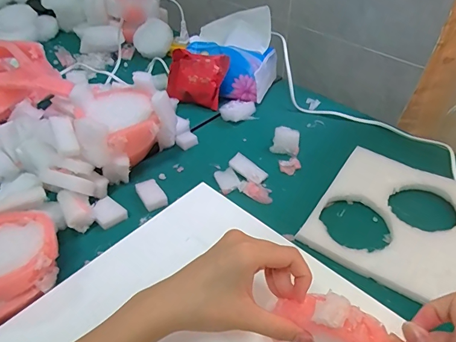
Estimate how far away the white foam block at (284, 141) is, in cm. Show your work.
Edges: (269, 147), (299, 147)
Real size: about 4.3 cm
Apparent size = 299 - 269 = 30 px
Focal length: about 380 px
Depth = focal length * real size / apparent size = 380 * 4.3 / 30 = 54.5 cm
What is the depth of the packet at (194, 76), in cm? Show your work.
Edges: (169, 67), (222, 81)
Real size: about 8.9 cm
Apparent size = sqrt((222 - 169)^2 + (81 - 67)^2) = 55 px
Depth = focal length * real size / apparent size = 380 * 8.9 / 55 = 61.5 cm
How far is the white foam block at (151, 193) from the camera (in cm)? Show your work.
Edges: (143, 181), (160, 208)
Real size: about 3.9 cm
Apparent size = sqrt((160 - 143)^2 + (208 - 181)^2) = 32 px
Depth = focal length * real size / apparent size = 380 * 3.9 / 32 = 46.3 cm
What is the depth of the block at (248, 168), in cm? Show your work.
Edges: (232, 157), (263, 181)
Real size: about 5.2 cm
Apparent size = sqrt((263 - 232)^2 + (181 - 157)^2) = 39 px
Depth = focal length * real size / apparent size = 380 * 5.2 / 39 = 50.7 cm
